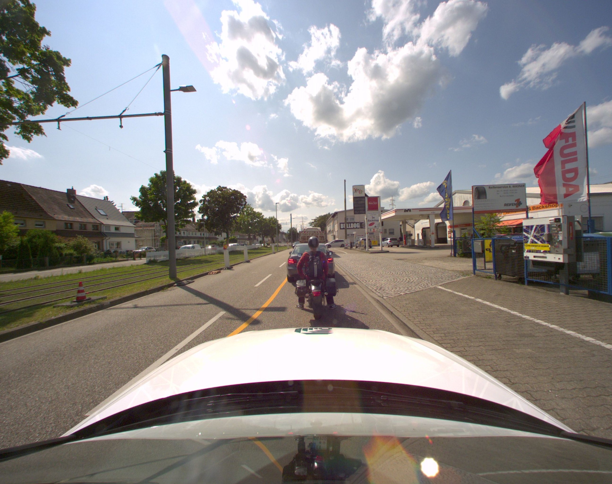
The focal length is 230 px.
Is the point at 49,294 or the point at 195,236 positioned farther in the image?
the point at 195,236

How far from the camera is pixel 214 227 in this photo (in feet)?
126

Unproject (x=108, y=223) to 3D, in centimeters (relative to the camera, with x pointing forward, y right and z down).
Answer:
(3766, -3325, -276)

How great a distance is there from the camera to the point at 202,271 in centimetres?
1238

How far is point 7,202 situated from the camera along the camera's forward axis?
26720 mm

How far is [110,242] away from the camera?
38.5 meters

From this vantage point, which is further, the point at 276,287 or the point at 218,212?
the point at 218,212

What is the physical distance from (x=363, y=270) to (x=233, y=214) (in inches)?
1371

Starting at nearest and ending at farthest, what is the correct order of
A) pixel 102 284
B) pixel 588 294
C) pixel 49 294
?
pixel 588 294, pixel 49 294, pixel 102 284

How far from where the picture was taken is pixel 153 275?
1267 cm

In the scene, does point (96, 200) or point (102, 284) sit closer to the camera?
point (102, 284)

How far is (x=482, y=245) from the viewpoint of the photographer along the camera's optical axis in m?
7.68

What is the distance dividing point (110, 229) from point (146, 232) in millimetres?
10318

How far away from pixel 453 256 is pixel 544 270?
10.8 m

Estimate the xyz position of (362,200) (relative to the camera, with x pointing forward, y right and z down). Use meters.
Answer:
(25.60, 5.80, -4.47)

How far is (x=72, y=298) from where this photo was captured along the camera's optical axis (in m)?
7.29

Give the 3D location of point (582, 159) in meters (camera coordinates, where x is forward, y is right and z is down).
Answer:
(8.40, 10.00, -2.93)

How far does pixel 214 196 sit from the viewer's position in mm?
38662

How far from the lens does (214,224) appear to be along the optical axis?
37.7 m

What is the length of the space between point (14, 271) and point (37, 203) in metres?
18.8

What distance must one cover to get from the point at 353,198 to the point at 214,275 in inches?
714

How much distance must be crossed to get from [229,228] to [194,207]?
20.7 metres

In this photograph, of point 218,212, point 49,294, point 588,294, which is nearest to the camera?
point 588,294
